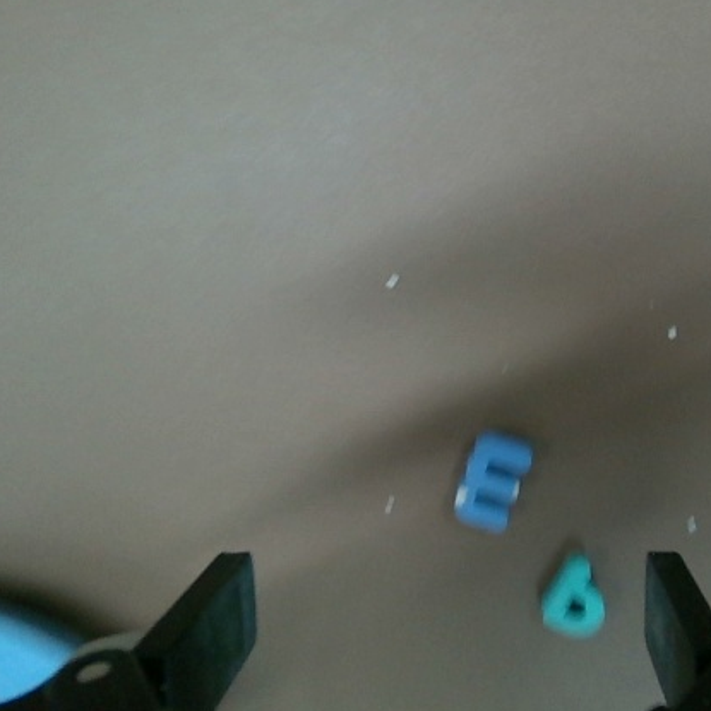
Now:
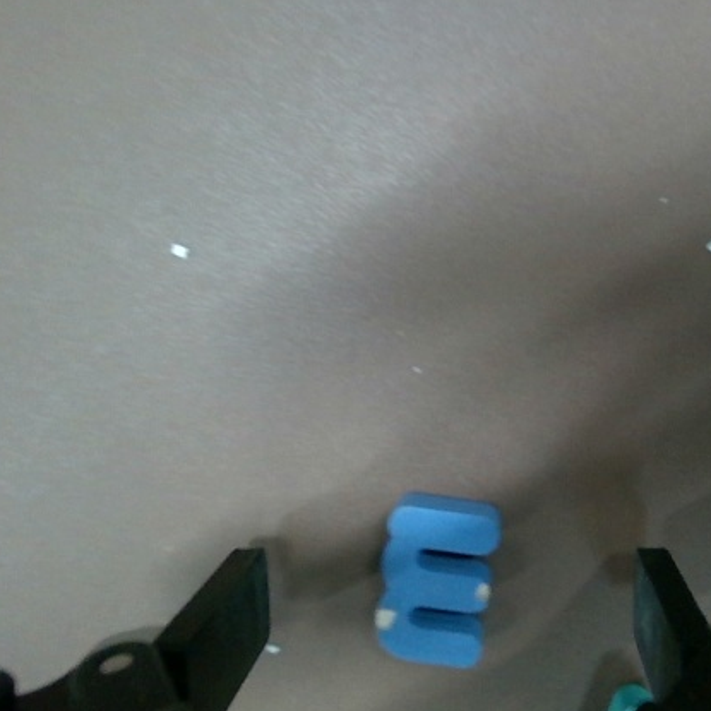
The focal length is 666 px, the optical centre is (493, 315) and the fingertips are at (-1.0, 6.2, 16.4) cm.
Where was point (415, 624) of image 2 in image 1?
[476, 504]
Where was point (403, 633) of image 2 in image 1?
[467, 509]
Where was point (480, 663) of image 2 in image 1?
[504, 533]
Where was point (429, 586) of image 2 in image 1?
[488, 485]
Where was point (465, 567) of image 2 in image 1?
[508, 478]
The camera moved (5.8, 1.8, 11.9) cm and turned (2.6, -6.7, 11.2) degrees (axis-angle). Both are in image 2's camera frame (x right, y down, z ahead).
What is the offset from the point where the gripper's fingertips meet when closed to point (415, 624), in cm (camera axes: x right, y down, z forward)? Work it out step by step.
Match in image 1: (476, 504)
Lens distortion: small
Corrected for the turn = (476, 504) rotated by (-2.6, 6.7, -11.2) degrees = (595, 530)
Disparity in x = 595 − 415 = 180 px
Pixels from centre = 595 − 493 = 102 px
Depth = (focal length × move right − pixels from centre × move ahead) / disparity = (666 × 5.8 − 102 × 11.9) / 180 = (3862.8 − 1213.8) / 180 = 2649 / 180 = 14.7 cm
Right of the camera = (x − centre x) × depth / focal length = (415 − 493) × 14.7 / 666 = -1.7 cm
Down from the camera = (y − centre y) × depth / focal length = (624 − 315) × 14.7 / 666 = 6.8 cm
Offset = (right, down, depth) − fingertips = (-1.7, 6.8, 14.7) − (-1.0, 6.2, 16.4) = (-0.7, 0.6, -1.7) cm
Between the fingers? yes
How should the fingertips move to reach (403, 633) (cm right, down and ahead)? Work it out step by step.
Match in image 1: (467, 509)
Lens distortion: small
Corrected for the turn = (467, 509) rotated by (-2.6, 6.7, -11.2) degrees = (587, 537)
Disparity in x = 587 − 403 = 184 px
Pixels from centre = 587 − 493 = 94 px
Depth = (focal length × move right − pixels from centre × move ahead) / disparity = (666 × 5.8 − 94 × 11.9) / 184 = (3862.8 − 1118.6) / 184 = 2744.2 / 184 = 14.9 cm
Right of the camera = (x − centre x) × depth / focal length = (403 − 493) × 14.9 / 666 = -2.0 cm
Down from the camera = (y − centre y) × depth / focal length = (633 − 315) × 14.9 / 666 = 7.1 cm
Offset = (right, down, depth) − fingertips = (-2.0, 7.1, 14.9) − (-1.0, 6.2, 16.4) = (-1.0, 0.9, -1.5) cm
Between the fingers? yes
